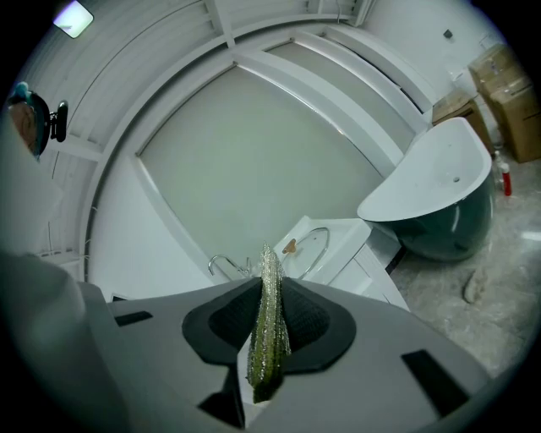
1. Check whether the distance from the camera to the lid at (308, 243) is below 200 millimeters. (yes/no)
No
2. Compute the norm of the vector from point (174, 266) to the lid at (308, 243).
971 millimeters
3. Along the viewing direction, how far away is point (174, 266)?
789 millimeters
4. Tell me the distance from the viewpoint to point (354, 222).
320 millimeters
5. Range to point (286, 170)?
949 millimeters
